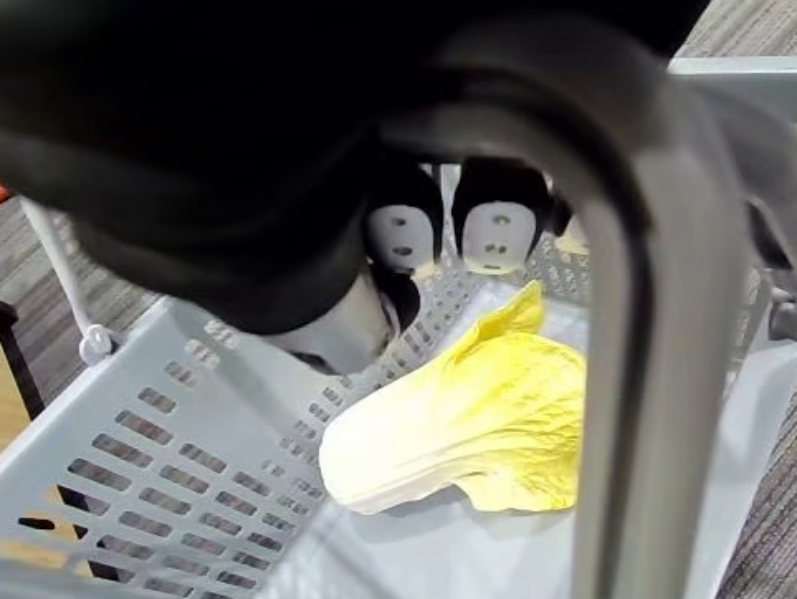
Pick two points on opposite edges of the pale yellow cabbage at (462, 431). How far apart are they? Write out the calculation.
Physical size ≈ 10.2 cm
Opposite edges: (420, 366), (513, 510)
Apparent size = √((513 − 420)² + (510 − 366)²) = 171 px
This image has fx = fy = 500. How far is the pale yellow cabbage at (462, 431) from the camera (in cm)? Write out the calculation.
Distance from the camera = focal length × physical size / apparent size = 500 × 10.2 / 171 = 29.8 cm
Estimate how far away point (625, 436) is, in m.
0.07
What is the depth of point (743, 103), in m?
0.07
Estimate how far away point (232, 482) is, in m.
0.29
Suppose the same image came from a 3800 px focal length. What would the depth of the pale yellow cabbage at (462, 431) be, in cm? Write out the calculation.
Distance from the camera = focal length × physical size / apparent size = 3800 × 10.2 / 171 = 226.7 cm
